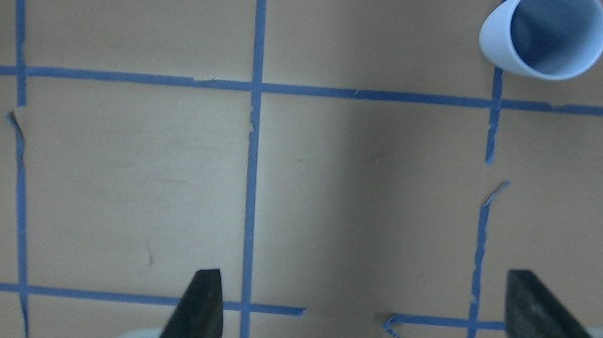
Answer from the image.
Question: How far do the arm's fingertips sit from the cup at pixel (546, 34)?
A: 181mm
B: 363mm
Answer: B: 363mm

